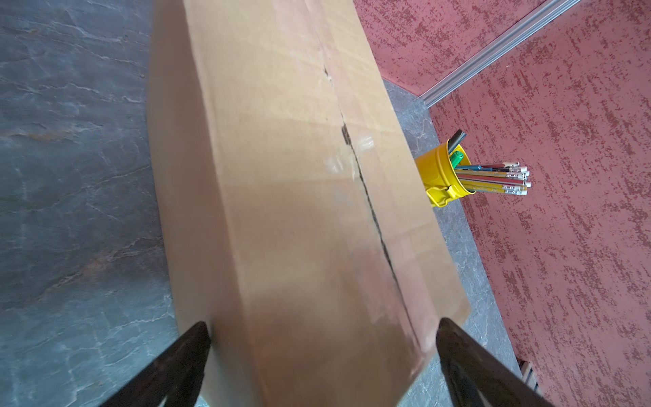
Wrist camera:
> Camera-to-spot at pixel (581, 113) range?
498 millimetres.
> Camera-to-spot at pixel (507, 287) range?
601 millimetres.
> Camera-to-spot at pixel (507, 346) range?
525 millimetres.
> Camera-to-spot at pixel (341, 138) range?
121 millimetres.
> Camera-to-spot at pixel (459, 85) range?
682 millimetres.
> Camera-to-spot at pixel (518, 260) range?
583 millimetres.
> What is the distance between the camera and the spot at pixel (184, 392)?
80 millimetres.
